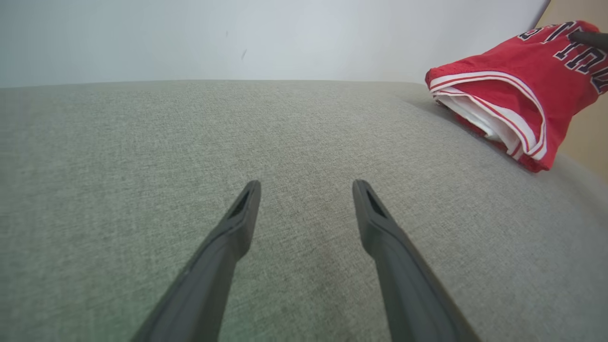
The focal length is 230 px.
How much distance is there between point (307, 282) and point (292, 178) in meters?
0.07

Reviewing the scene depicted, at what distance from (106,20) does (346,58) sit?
44.4cm

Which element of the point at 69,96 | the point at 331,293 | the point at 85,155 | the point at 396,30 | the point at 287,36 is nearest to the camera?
the point at 331,293

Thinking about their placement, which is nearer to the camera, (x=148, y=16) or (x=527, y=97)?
(x=527, y=97)

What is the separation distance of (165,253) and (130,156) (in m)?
0.07

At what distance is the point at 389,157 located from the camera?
8.22 inches

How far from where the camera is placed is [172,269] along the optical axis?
0.310 ft

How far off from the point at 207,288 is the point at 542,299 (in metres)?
0.19

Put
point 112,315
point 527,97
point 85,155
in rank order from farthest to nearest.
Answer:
point 527,97, point 85,155, point 112,315

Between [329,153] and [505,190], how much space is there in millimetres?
177

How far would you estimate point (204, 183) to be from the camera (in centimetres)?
13.3

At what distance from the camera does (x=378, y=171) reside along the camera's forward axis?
18.5cm

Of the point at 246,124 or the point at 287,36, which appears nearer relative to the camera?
the point at 246,124

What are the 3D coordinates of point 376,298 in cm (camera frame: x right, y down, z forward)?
(3.4, 5.3, 10.9)

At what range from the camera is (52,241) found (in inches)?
3.51

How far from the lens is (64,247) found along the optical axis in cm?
8.9

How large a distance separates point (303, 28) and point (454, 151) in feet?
1.23

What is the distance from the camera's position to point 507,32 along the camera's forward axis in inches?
28.53

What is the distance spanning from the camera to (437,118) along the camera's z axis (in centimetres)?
32.8

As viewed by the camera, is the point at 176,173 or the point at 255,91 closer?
the point at 176,173

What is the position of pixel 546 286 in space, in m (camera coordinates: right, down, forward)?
(0.156, 0.065, 0.141)

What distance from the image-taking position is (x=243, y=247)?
0.09 metres

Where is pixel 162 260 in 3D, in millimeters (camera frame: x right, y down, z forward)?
(-60, 31, 96)
